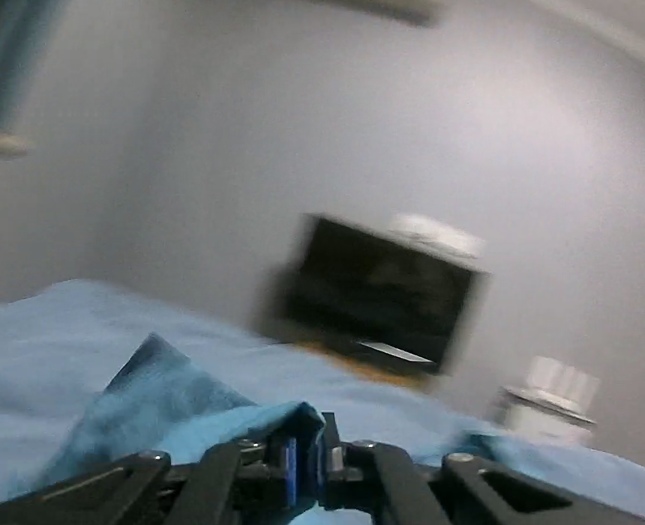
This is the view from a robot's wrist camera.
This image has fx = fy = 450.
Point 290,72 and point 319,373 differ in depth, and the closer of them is point 319,373.
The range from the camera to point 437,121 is 2.05m.
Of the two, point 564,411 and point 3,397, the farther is point 564,411.
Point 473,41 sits 2.06m from the camera.
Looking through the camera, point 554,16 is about 2.01m away.
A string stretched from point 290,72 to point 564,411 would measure 2.08m.
